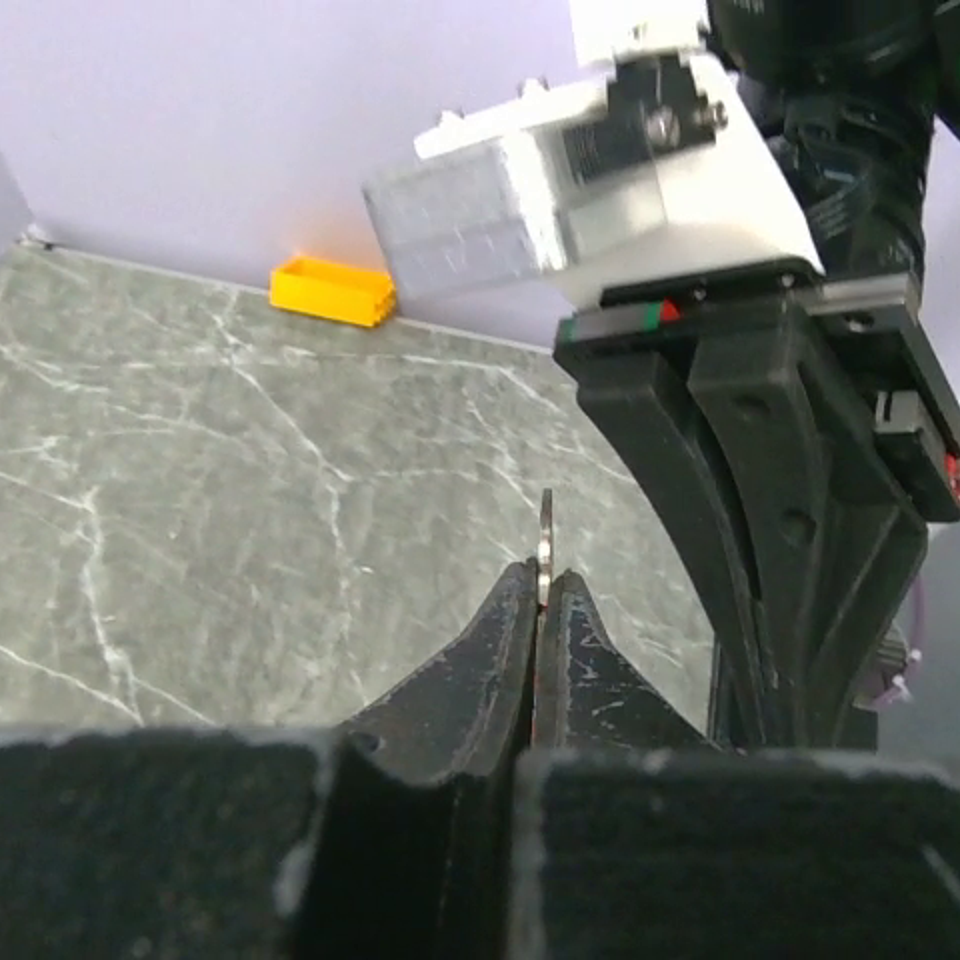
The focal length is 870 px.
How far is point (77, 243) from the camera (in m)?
0.850
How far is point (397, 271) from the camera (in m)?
0.155
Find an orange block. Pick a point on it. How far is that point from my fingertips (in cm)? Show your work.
Where the fingertips would meet: pixel (550, 587), depth ≈ 14.9 cm
Orange block: pixel (329, 295), depth ≈ 79.0 cm
Forward = object depth - fingertip depth = 79.0 - 14.9 = 64.1 cm
Right of the fingertips ≈ -22.9 cm
Down from the fingertips ≈ -19.2 cm
Total distance = sqrt(forward^2 + right^2 + down^2) = sqrt(64.1^2 + (-22.9)^2 + (-19.2)^2) = 70.7 cm
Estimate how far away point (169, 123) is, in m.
0.728
